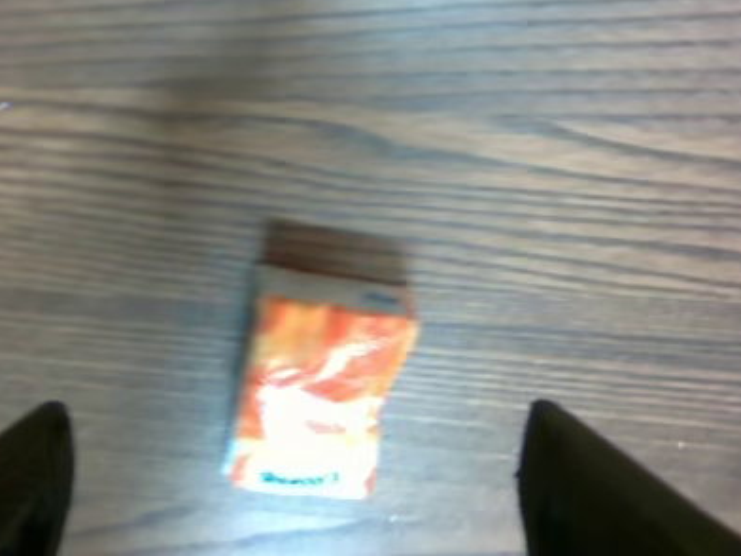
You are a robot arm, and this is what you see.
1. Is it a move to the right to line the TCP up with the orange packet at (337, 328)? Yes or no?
yes
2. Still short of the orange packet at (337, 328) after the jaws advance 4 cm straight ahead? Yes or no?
yes
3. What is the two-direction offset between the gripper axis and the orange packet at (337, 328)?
right by 1.6 cm / down by 4.2 cm
